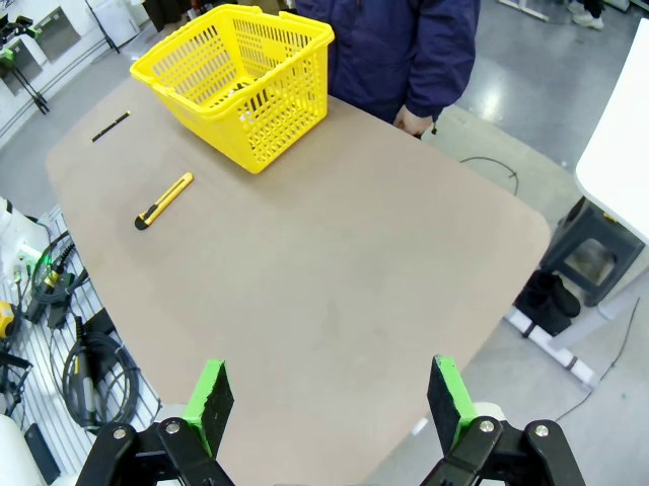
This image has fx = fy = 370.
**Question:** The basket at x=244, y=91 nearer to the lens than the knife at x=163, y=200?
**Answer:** Yes

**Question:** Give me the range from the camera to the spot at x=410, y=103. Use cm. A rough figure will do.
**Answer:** 79 cm

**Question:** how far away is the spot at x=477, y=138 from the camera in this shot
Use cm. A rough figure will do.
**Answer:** 175 cm

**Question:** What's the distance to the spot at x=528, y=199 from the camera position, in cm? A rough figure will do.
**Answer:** 154 cm

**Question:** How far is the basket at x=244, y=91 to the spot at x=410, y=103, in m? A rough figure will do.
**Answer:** 0.47 m

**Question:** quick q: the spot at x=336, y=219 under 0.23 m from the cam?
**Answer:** No

